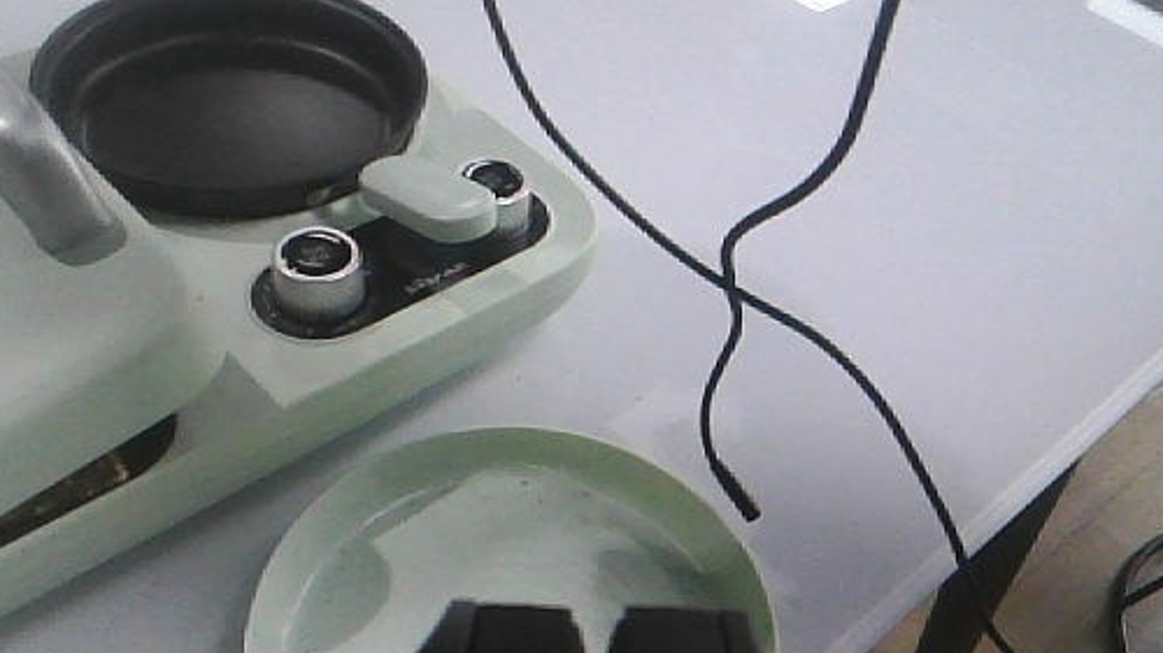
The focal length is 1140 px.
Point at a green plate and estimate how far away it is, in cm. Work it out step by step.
Position in the image: (508, 514)
Endpoints: (247, 630), (726, 526)
Apparent span = sqrt((726 - 247)**2 + (630 - 526)**2) = 490 px
True span ~ 17.9 cm
Distance from the camera = focal length * true span / apparent span = 1140 * 17.9 / 490 = 41.6 cm
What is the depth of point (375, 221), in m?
0.473
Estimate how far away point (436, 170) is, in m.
0.442
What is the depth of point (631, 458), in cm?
45.5
